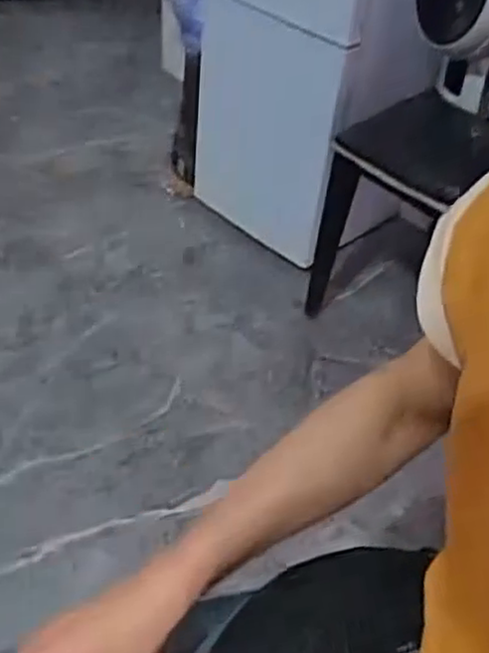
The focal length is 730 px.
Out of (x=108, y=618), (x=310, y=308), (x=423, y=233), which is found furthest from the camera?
(x=423, y=233)

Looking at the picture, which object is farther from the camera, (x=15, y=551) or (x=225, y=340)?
(x=225, y=340)

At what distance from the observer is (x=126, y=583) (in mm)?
472

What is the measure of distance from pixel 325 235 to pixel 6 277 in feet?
2.47

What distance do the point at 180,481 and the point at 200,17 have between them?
1224 millimetres

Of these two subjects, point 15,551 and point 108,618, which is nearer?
point 108,618

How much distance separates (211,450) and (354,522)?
32.95 inches

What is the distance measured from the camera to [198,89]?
213.4 centimetres

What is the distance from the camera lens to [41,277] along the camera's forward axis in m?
1.75

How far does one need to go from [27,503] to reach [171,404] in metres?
0.38

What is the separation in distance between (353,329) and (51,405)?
2.248ft

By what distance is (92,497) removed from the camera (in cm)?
128.3

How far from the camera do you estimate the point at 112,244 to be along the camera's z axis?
6.116ft

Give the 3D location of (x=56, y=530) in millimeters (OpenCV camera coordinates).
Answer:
(-321, 348, 1224)

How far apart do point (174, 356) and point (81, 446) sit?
1.108ft

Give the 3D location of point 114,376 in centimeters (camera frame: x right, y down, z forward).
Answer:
(-27.8, 10.7, 155.8)

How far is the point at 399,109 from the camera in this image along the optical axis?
1515 millimetres

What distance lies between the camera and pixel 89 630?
0.46m

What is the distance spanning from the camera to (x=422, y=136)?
5.248 ft

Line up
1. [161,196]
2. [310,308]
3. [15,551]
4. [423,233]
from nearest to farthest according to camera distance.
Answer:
[15,551]
[310,308]
[423,233]
[161,196]

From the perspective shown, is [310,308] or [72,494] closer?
[72,494]

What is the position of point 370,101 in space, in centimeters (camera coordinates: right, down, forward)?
(25.1, -44.8, 148.8)

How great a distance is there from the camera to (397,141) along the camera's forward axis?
1577 millimetres
